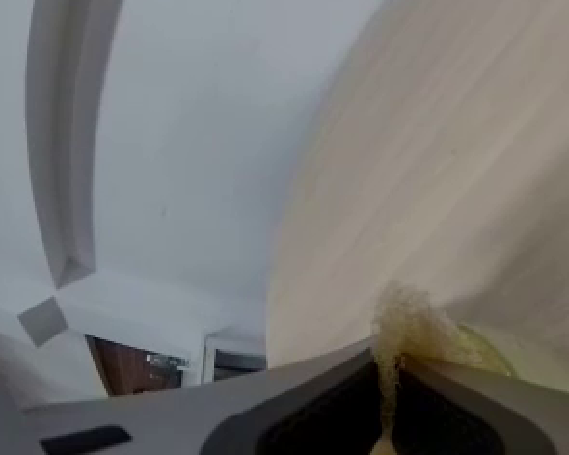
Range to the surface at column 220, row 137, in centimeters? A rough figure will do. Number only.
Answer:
87
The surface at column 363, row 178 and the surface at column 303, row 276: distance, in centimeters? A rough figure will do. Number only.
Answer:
19
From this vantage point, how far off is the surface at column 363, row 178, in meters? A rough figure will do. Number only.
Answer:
0.38
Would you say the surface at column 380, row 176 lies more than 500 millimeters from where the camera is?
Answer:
no
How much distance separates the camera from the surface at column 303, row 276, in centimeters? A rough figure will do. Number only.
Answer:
48
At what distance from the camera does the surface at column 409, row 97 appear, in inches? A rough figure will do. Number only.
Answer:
13
